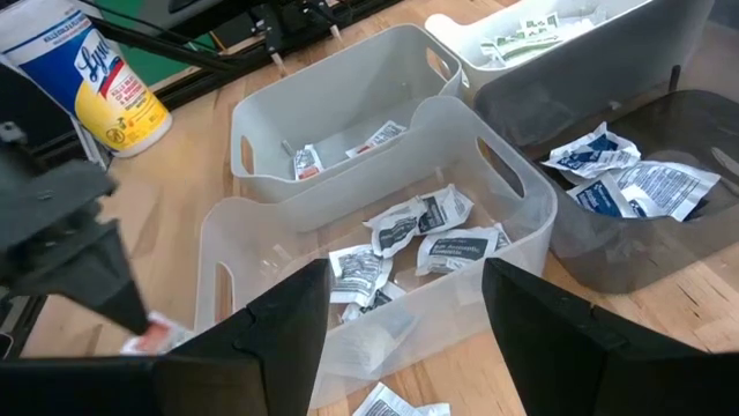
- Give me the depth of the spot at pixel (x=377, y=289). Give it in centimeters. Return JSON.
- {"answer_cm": 24}
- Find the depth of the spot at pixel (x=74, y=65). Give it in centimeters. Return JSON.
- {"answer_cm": 47}
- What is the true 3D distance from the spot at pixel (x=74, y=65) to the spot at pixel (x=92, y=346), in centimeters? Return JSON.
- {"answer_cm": 37}
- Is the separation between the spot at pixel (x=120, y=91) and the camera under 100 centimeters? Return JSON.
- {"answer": true}
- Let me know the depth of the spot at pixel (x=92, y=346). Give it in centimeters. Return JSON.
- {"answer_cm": 32}
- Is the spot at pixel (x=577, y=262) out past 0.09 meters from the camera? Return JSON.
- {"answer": true}
